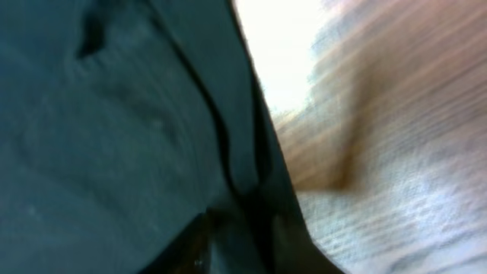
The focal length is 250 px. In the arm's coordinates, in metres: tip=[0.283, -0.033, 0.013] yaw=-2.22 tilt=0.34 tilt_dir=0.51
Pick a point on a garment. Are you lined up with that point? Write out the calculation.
Garment: at (138, 136)
Spot straight below the gripper: (257, 194)
Gap right in the picture ~ -0.070 m
Gap up in the picture ~ 0.021 m
Picture right, in the arm's axes = (cos(yaw), sin(yaw)) = (cos(-2.22), sin(-2.22)) = (-0.605, -0.797)
Picture up, in the arm's axes = (-sin(yaw), cos(yaw)) = (0.797, -0.605)
Move = gap right * picture right + gap up * picture up = -0.070 * (-0.605, -0.797) + 0.021 * (0.797, -0.605) = (0.059, 0.043) m
Target = tip + move = (0.283, -0.033) + (0.059, 0.043) = (0.342, 0.010) m
Length of the move = sqrt(0.059**2 + 0.043**2) = 0.073 m
Lined up (within 0.02 m)? 0.073 >= 0.02, so no
